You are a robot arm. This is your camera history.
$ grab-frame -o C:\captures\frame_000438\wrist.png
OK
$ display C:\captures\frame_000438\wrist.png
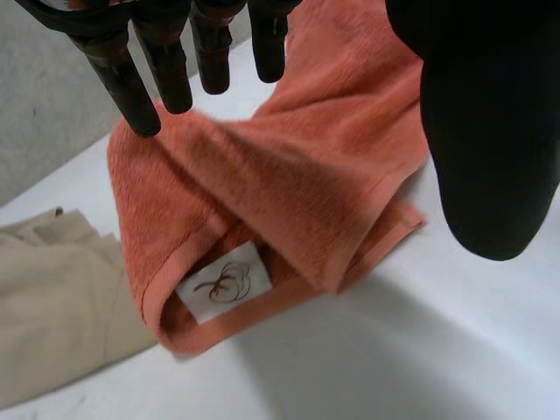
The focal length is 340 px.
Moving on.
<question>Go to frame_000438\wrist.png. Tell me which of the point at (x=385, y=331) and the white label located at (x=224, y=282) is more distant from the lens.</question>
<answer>The white label located at (x=224, y=282).</answer>
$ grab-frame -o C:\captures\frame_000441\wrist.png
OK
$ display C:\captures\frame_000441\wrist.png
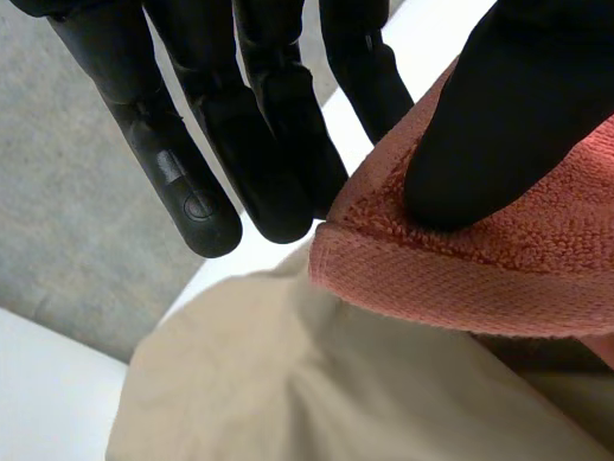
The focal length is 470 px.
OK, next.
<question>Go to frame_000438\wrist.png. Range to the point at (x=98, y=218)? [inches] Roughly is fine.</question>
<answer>15 inches.</answer>
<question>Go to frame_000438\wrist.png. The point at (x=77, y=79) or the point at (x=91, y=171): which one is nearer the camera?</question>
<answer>The point at (x=91, y=171).</answer>
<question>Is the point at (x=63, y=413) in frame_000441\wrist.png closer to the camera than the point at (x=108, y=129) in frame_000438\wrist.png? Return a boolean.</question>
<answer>True</answer>
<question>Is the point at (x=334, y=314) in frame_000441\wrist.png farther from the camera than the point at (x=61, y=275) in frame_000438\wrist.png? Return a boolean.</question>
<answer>False</answer>
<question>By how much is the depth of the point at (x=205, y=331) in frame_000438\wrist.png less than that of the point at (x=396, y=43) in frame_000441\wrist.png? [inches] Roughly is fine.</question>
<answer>14 inches.</answer>
